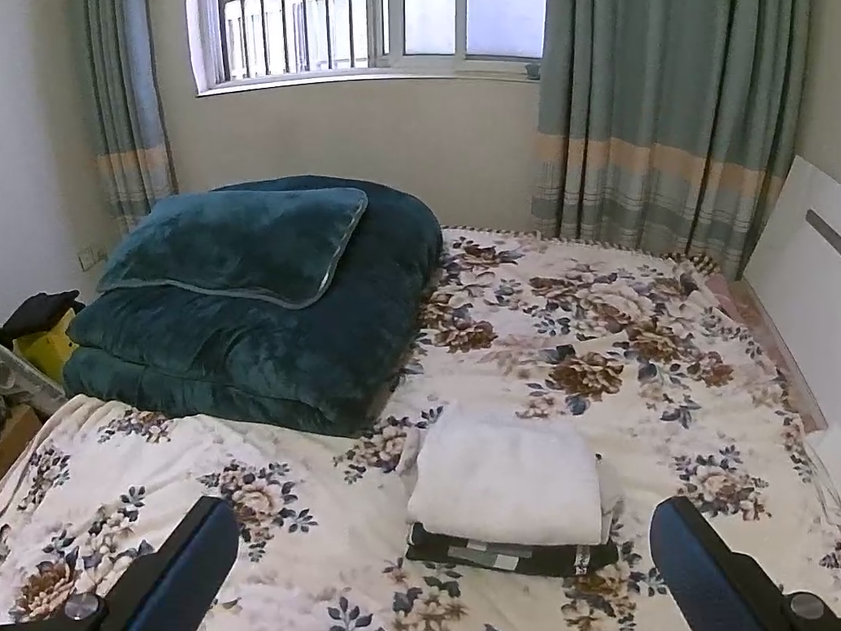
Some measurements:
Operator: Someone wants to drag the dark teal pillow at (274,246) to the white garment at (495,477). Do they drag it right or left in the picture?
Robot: right
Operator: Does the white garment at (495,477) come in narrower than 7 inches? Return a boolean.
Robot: False
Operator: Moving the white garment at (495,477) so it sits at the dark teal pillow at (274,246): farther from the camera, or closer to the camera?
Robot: farther
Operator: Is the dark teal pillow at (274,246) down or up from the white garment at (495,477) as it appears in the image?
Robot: up
